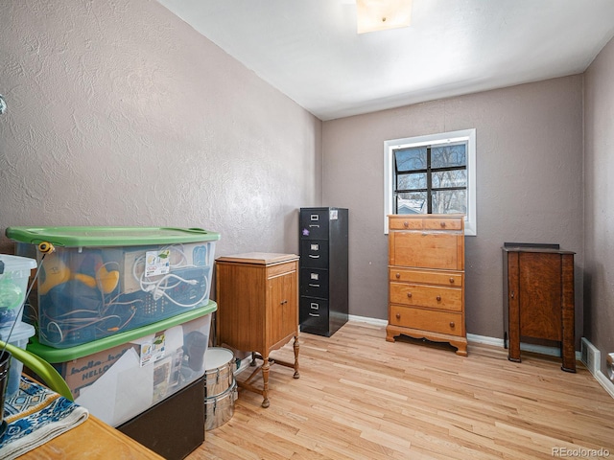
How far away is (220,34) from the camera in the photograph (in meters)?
2.06

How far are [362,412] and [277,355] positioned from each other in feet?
3.41

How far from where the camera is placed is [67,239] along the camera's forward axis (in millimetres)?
972

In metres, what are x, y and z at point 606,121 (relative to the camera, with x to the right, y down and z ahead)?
(2.31, -0.84, 2.16)

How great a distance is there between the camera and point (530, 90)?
277 cm

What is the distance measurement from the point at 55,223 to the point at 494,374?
315cm

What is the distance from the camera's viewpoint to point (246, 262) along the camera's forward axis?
199 centimetres

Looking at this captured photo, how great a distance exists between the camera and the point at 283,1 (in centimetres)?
176

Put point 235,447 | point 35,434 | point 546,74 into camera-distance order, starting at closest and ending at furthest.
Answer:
point 35,434, point 235,447, point 546,74

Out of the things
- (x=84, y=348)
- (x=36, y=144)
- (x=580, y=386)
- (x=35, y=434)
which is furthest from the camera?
(x=580, y=386)

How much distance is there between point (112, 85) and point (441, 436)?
8.92ft

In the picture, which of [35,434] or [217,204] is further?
[217,204]

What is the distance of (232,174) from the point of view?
2350 millimetres

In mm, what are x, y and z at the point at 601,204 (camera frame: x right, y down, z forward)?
(2364, -204, 2254)

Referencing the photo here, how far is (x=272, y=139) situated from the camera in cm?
285

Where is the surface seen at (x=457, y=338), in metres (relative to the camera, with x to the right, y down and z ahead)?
(1.44, 1.05, 2.70)

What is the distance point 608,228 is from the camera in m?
2.12

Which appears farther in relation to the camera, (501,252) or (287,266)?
(501,252)

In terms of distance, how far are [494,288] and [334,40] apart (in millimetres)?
2809

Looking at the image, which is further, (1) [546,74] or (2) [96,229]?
(1) [546,74]

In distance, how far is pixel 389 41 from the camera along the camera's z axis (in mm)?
2137

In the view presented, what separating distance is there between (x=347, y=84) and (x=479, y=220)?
198 cm

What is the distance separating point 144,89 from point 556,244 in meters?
3.65
